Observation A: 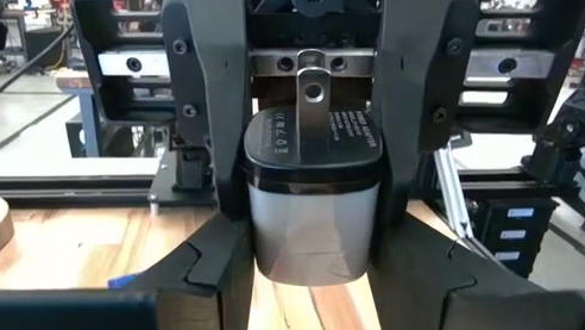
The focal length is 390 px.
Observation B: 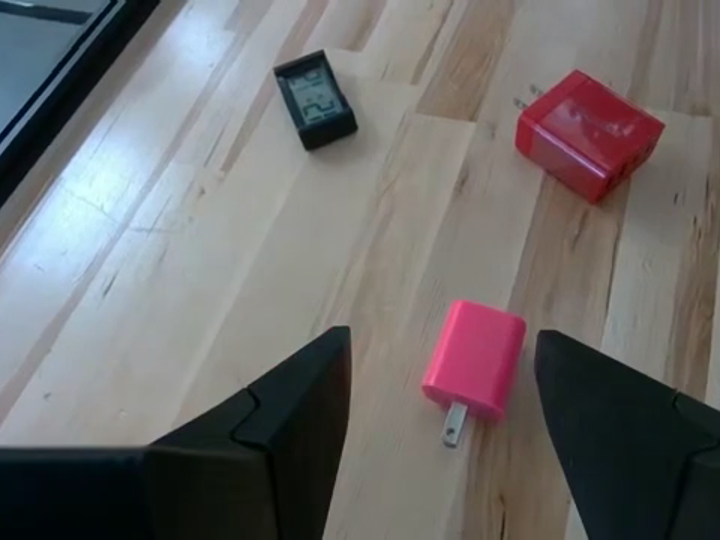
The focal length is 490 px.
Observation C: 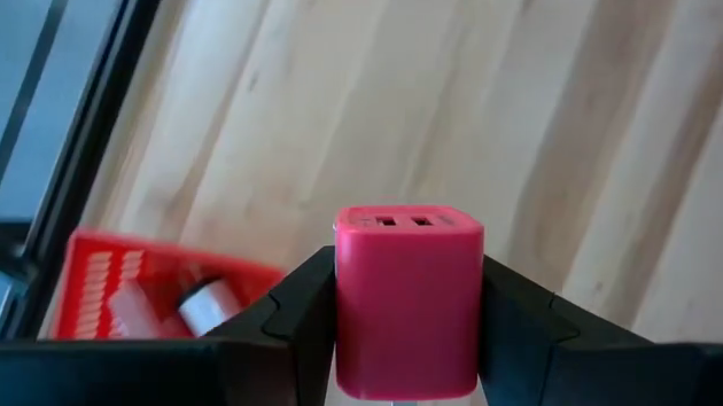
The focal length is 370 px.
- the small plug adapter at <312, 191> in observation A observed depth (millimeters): 78
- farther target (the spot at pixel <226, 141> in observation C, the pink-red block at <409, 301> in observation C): spot at pixel <226, 141> in observation C
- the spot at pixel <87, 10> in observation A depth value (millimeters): 144
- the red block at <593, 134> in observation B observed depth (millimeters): 230
